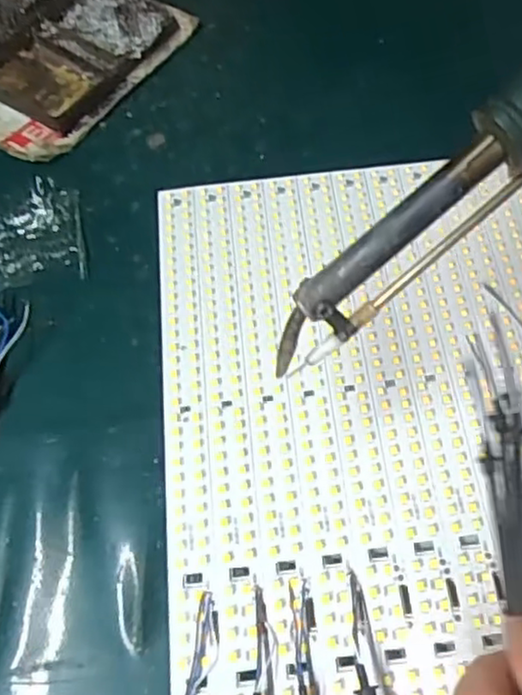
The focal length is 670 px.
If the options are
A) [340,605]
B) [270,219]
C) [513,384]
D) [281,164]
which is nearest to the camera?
[340,605]

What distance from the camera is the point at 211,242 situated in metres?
0.338

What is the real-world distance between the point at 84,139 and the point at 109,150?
0.056ft

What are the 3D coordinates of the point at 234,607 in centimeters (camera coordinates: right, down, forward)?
(-1.0, 9.8, 25.9)

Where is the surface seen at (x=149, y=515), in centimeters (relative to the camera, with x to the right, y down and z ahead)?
(-4.7, 7.2, 29.7)

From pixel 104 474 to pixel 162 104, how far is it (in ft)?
0.743

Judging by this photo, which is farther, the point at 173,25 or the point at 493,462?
the point at 173,25

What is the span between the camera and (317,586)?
0.850 feet

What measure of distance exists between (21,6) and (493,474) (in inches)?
15.07

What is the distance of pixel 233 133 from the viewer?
1.296ft

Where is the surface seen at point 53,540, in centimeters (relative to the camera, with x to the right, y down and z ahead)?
(-8.7, 8.1, 29.4)

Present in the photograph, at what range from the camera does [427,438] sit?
28.2cm

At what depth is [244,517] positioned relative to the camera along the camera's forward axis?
0.274 m

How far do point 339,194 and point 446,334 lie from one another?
0.095 m

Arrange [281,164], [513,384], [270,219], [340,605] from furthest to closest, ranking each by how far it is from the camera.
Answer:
[281,164] → [270,219] → [513,384] → [340,605]

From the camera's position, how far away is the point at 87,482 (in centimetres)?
30.4

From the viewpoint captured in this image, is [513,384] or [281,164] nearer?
[513,384]

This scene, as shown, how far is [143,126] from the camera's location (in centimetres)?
40.1

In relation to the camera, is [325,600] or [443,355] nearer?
[325,600]

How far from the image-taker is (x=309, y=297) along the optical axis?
226 mm

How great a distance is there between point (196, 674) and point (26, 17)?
373mm

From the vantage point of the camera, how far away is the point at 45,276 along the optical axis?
1.147ft

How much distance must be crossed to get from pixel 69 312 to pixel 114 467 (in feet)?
0.278
